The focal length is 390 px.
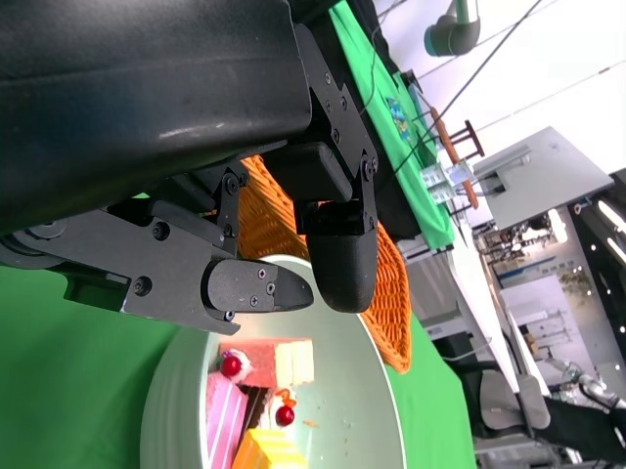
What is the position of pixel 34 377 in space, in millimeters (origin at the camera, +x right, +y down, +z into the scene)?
(-148, 73, 195)

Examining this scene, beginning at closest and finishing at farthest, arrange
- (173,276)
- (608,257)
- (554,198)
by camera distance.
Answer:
(173,276), (554,198), (608,257)

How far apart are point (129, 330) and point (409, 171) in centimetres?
84.3

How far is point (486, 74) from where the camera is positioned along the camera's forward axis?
180.8 centimetres

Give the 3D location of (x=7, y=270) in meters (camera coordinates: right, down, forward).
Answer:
(-0.168, 0.018, 0.203)

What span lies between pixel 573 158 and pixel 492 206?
0.31 m

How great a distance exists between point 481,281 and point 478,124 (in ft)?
2.79

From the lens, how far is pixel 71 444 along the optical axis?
0.20 m

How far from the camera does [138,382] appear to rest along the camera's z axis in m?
0.24

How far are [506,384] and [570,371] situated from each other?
2.419 feet

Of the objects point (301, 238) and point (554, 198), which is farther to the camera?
point (554, 198)

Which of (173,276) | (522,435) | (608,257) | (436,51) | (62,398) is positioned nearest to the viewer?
(173,276)

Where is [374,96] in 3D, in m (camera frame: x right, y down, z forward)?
(0.129, -0.333, 0.910)

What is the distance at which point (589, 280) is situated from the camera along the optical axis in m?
4.89

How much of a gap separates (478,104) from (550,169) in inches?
27.14

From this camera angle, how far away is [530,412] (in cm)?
167.0

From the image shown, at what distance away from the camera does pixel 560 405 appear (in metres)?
1.88

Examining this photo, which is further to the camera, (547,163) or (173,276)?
(547,163)

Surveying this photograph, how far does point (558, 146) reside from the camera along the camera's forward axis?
1.41 m

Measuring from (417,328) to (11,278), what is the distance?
0.66 m

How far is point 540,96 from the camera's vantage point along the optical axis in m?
1.82

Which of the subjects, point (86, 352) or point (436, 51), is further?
point (436, 51)

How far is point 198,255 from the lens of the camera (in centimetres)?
9.9
